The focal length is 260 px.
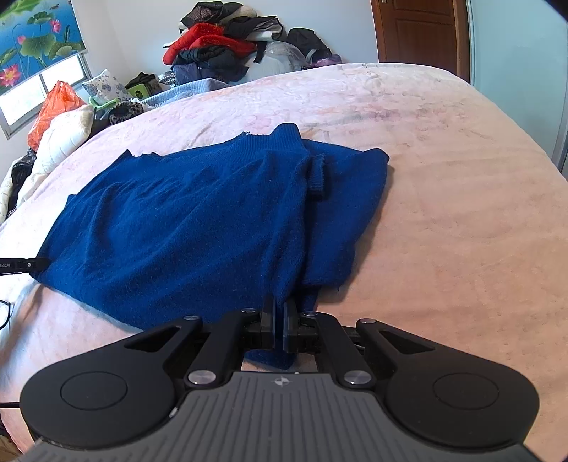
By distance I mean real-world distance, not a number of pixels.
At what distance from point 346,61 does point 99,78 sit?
231.7 centimetres

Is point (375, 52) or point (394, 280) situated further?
point (375, 52)

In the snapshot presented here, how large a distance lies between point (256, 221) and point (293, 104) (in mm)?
340

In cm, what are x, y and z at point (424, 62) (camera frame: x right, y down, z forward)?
(123.1, -150.7, 165.1)

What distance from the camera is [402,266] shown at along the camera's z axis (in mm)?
167

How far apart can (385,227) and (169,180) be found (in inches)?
9.39

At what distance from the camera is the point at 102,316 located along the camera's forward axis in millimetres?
183

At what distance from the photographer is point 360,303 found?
157 millimetres

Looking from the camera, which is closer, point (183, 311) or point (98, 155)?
point (183, 311)

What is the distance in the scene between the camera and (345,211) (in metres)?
0.20

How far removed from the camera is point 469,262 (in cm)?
15.3

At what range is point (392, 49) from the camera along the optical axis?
1664 mm

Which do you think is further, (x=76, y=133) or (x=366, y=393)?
(x=76, y=133)

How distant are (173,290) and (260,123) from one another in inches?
12.99

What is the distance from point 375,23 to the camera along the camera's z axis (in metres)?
1.55

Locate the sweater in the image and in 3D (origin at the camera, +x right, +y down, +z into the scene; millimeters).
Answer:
(185, 220), at (-73, -14, 193)

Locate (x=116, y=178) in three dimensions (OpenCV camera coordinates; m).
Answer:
(-0.252, -0.092, 0.343)

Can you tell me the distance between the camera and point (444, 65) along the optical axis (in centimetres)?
159.2
